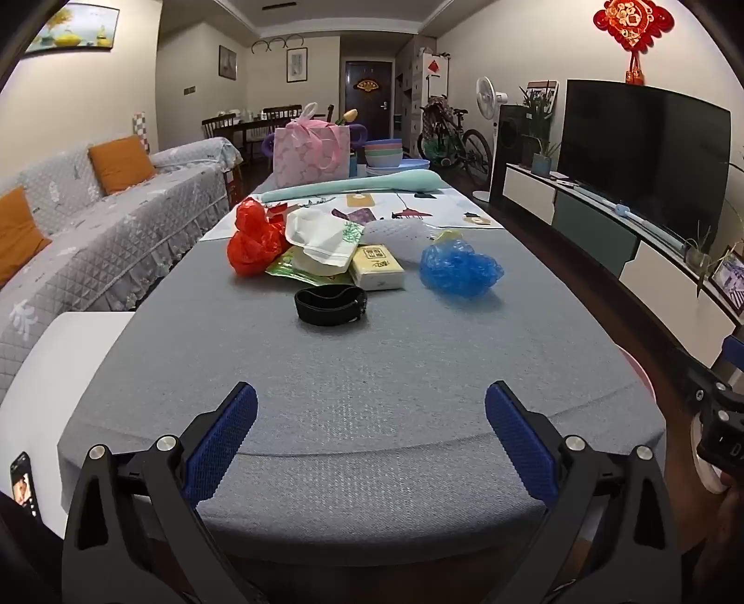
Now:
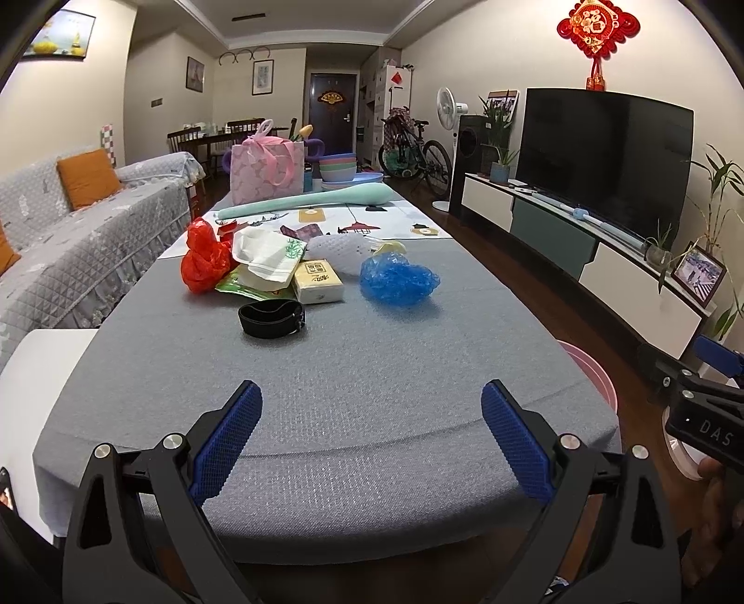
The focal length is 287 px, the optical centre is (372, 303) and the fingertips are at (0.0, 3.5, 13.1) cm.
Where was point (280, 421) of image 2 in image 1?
[343, 416]
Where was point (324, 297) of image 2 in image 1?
[385, 283]
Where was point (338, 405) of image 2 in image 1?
[406, 400]
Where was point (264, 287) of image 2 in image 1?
[320, 272]
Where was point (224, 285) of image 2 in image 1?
[275, 269]
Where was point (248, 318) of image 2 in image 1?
[306, 304]
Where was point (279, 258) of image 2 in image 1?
[336, 242]
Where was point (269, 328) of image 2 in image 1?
[329, 315]
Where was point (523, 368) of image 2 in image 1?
[582, 367]
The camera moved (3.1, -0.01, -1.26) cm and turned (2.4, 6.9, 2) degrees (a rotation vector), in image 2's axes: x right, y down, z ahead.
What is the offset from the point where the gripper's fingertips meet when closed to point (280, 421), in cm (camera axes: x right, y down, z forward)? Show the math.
Match in image 1: (343, 416)
Lens distortion: too large to triangulate
Estimated depth ≈ 19.9 cm
Right of the camera ≈ -7.1 cm
Down from the camera ≈ 9.1 cm
Offset = (right, down, depth) − fingertips = (-7.1, 9.1, 19.9) − (0.0, 3.5, 13.1) = (-7.1, 5.6, 6.8) cm
Is that point where the fingertips would close? no
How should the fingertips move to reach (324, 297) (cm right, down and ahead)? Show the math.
Match in image 1: (385, 283)
Lens distortion: small
Without the rotation = (385, 283) rotated by (-2.4, -6.9, -2) degrees = (350, 295)
Disparity in x = 350 − 324 = 26 px
Pixels from centre = 350 − 372 = -22 px
Depth = (focal length × move right − pixels from centre × move ahead) ÷ disparity = (287 × 3.1 − (-22) × (-1.26)) ÷ 26 = (889.7 − 27.72) ÷ 26 = 861.98 ÷ 26 = 33.2 cm
Right of the camera = (x − centre x) × depth ÷ focal length = (324 − 372) × 33.2 ÷ 287 = -5.6 cm
Down from the camera = (y − centre y) × depth ÷ focal length = (297 − 303) × 33.2 ÷ 287 = -0.7 cm
Offset = (right, down, depth) − fingertips = (-5.6, -0.7, 33.2) − (0.0, 3.5, 13.1) = (-5.6, -4.2, 20.1) cm
Is that point where the fingertips would close? no
